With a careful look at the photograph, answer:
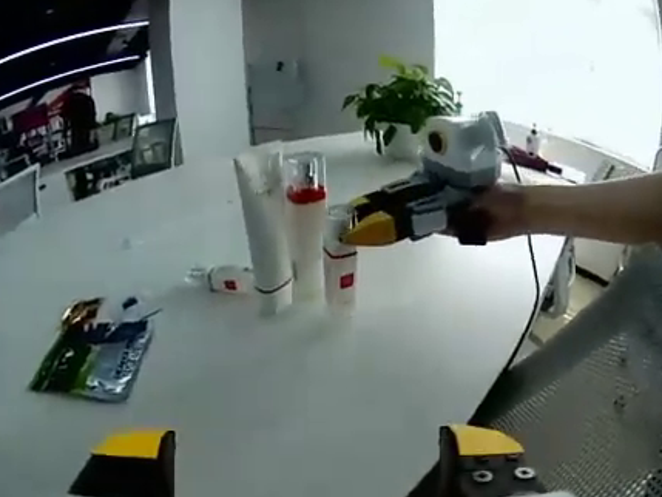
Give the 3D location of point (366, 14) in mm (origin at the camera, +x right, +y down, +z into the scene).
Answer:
(347, -2087, 2336)

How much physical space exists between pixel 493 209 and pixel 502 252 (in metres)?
0.225

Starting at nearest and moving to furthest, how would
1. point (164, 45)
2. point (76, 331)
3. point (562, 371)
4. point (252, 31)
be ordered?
point (562, 371) → point (76, 331) → point (164, 45) → point (252, 31)

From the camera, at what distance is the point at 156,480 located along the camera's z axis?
0.201 feet

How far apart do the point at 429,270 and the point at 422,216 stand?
6.83 inches

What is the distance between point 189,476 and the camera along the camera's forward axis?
7.24 inches

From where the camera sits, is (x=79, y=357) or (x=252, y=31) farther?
(x=252, y=31)

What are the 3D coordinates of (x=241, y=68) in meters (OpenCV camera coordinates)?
(-0.841, -1.799, 2.782)

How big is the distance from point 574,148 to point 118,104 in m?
5.104

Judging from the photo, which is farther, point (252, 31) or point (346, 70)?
point (252, 31)

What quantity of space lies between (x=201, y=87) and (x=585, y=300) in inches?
136.72

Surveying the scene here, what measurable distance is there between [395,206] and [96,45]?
5.216 m

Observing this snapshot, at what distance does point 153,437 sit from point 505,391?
0.976 feet

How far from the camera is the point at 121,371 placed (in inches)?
10.46

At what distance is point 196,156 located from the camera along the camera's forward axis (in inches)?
110.12

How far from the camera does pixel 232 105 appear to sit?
9.455 ft

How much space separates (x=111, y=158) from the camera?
6.499ft

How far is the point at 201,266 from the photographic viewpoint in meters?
0.454

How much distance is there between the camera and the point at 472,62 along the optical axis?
6.536 ft

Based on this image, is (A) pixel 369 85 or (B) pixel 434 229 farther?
(A) pixel 369 85

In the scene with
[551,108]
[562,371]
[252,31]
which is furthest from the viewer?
[252,31]

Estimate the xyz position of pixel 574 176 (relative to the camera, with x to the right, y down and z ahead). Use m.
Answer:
(1.131, -0.364, 1.174)

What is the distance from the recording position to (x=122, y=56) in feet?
11.276
